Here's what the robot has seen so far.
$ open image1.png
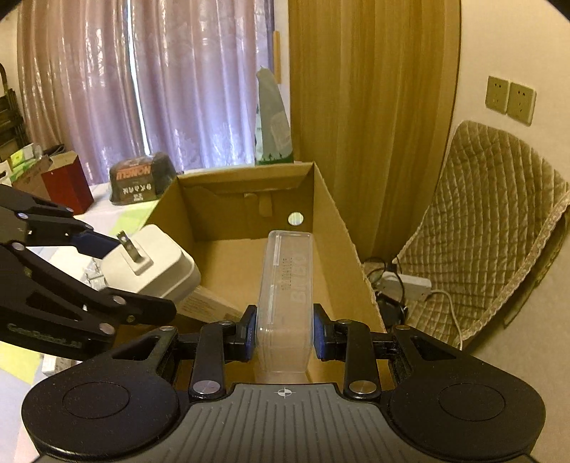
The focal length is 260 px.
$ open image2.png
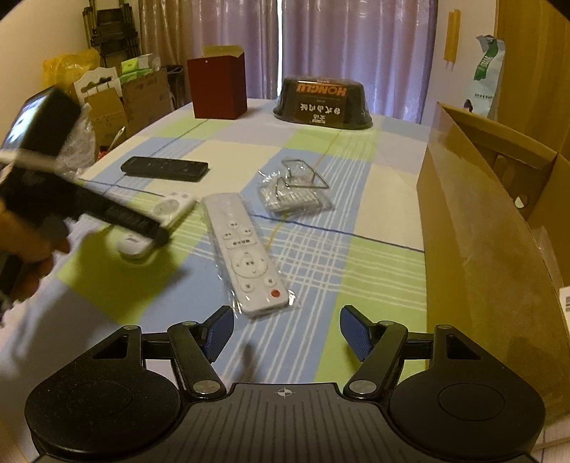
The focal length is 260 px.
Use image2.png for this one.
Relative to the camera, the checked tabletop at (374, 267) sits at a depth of 9.3 inches.
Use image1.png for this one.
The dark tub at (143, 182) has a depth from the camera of 21.6 inches.
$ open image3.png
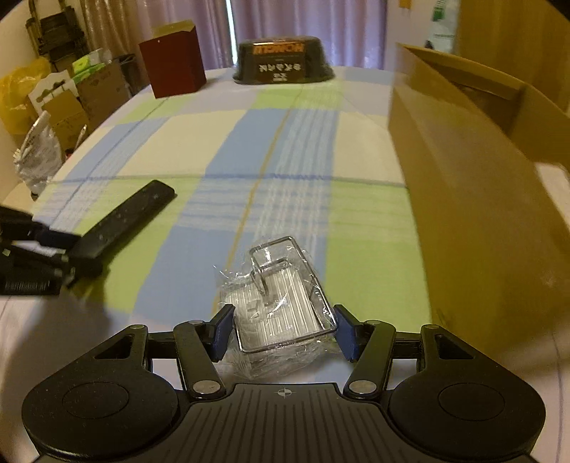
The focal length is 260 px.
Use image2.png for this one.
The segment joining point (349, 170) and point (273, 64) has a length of 50.3 inches.
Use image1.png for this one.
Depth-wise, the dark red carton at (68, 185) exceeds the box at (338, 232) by 8.9 inches.
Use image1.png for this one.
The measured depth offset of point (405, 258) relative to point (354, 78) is 10.1 inches.
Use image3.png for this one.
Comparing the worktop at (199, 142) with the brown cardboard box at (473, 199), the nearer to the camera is the brown cardboard box.
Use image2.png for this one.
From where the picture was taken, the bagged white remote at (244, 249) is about 9.2 inches away.
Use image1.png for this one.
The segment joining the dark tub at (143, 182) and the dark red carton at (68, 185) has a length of 8.6 inches.
